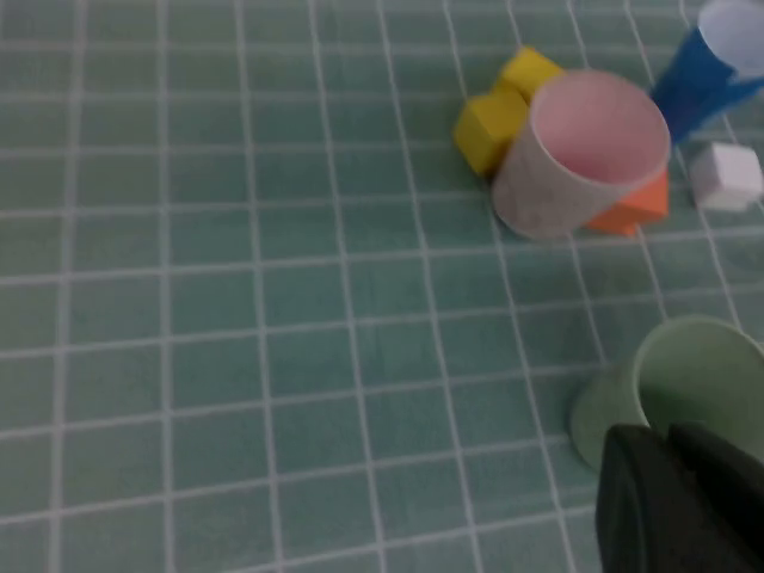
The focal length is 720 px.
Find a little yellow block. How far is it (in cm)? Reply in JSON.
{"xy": [492, 118], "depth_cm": 46.7}
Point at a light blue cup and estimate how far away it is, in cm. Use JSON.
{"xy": [714, 72], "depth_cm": 41.6}
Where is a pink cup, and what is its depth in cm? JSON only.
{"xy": [592, 143], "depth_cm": 43.5}
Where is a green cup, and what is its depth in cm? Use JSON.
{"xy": [696, 370], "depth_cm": 37.2}
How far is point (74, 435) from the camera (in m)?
0.363
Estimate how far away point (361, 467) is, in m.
0.383
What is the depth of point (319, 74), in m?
0.522
